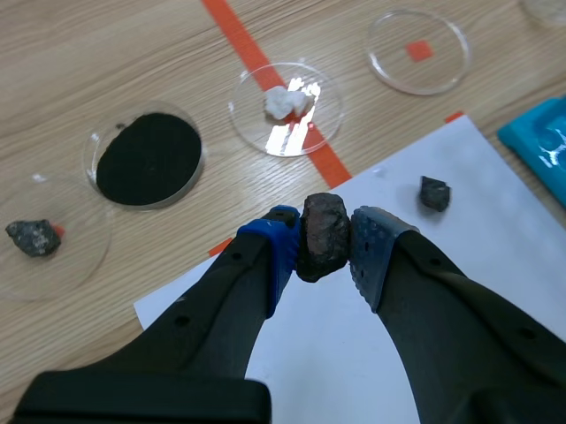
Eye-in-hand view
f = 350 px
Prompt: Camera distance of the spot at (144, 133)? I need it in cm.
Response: 27.3

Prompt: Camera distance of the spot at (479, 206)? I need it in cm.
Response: 26.6

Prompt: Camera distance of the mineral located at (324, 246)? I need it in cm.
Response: 12.9

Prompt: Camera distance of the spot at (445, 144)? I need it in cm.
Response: 28.1

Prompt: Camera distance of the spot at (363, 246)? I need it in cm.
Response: 12.2

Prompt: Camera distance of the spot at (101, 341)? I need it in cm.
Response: 22.9

